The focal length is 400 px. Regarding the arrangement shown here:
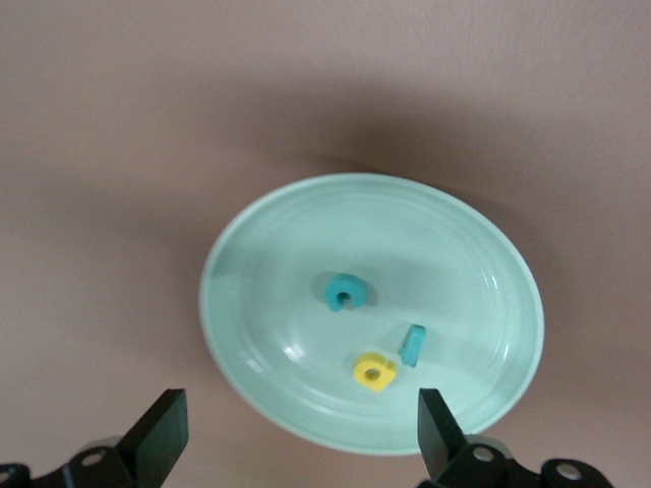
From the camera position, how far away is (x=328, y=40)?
190mm

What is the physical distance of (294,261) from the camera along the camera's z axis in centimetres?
24.0

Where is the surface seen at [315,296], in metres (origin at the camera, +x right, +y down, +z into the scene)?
(-0.008, 0.030, 0.249)

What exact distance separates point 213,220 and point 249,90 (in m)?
0.081

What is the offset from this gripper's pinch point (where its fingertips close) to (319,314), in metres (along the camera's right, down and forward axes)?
(0.005, -0.020, 0.090)

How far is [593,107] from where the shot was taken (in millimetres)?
183

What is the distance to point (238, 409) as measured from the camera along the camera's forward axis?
31.7cm

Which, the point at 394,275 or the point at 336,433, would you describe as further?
the point at 336,433

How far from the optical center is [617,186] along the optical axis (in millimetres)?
195

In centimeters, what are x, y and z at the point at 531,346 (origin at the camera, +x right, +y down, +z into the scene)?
(11.2, 5.4, 21.5)

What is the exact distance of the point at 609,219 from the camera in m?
0.203

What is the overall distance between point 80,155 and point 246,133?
0.111 meters

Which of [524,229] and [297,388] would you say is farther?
[297,388]

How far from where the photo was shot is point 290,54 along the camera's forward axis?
19.6cm

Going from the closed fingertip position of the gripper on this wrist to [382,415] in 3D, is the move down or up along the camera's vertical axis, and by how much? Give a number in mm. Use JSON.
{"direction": "down", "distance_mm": 54}

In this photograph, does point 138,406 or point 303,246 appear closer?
point 303,246

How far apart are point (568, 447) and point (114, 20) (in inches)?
15.23

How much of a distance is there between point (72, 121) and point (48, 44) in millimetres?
41

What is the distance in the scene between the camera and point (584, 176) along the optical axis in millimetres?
196

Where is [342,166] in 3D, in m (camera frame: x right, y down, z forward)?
(0.007, -0.045, 0.216)

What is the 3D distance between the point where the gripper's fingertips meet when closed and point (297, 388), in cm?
12.2

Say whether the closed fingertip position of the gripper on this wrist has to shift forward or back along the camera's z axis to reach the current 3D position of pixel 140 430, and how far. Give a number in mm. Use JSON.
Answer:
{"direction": "back", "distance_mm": 46}

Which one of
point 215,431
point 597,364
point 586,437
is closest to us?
point 597,364

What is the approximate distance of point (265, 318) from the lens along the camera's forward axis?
0.261 metres

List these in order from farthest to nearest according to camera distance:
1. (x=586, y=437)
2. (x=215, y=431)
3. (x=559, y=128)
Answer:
(x=215, y=431), (x=586, y=437), (x=559, y=128)

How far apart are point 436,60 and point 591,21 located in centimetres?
6.5

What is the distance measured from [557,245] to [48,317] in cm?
36.6
